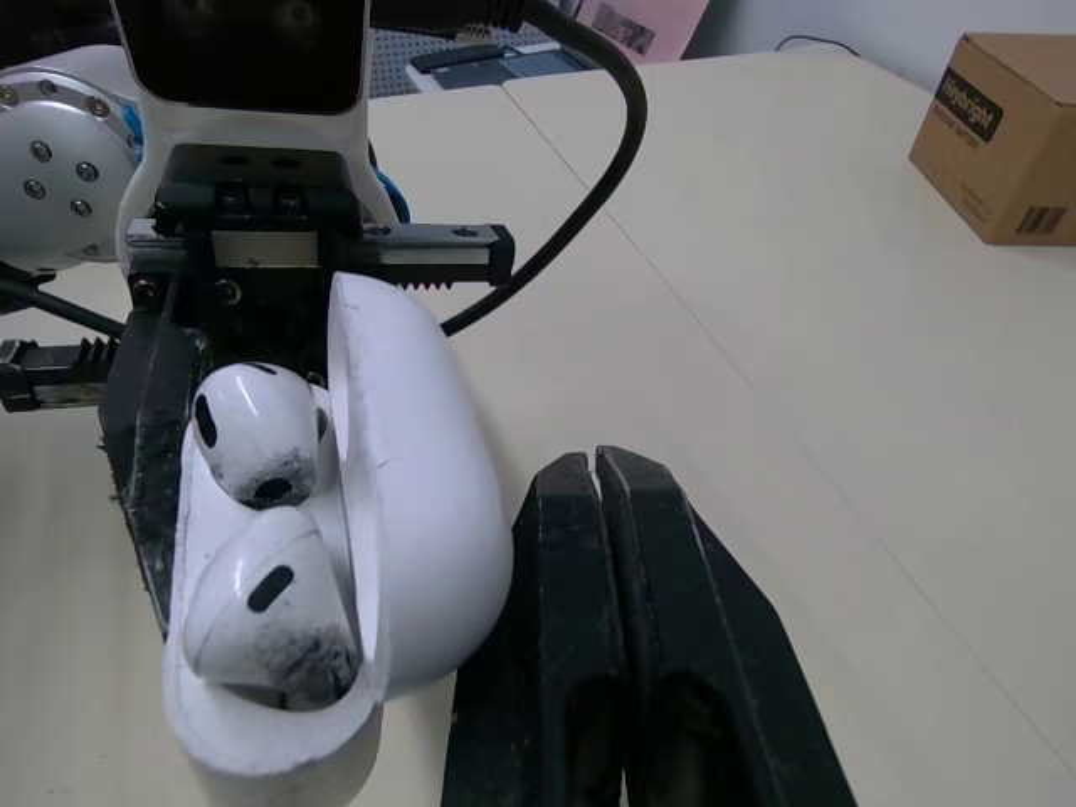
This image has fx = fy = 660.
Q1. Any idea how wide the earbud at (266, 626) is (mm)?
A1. I'd estimate 15 mm.

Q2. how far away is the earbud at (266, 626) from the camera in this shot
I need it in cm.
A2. The camera is 6.1 cm from the earbud at (266, 626).

